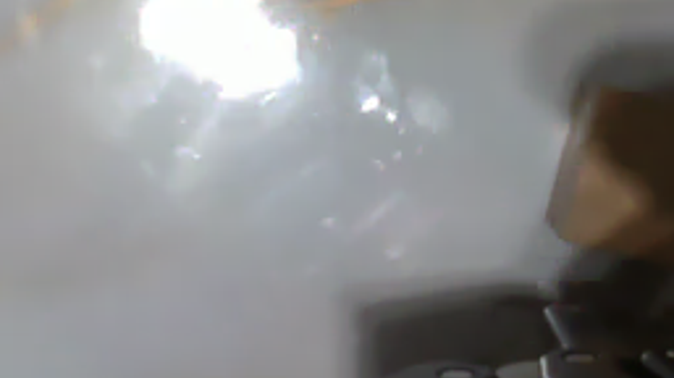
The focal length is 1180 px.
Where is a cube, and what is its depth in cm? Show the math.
Location: (659, 156)
Edge pixels: (633, 256), (673, 98)
Apparent span = sqrt((673 - 633)**2 + (256 - 98)**2) = 163 px
Physical span ~ 3.0 cm
Depth = focal length * physical span / apparent span = 1180 * 3.0 / 163 = 21.7 cm
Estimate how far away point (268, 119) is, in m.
0.25
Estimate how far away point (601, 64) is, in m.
0.25
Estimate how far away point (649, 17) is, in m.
0.25
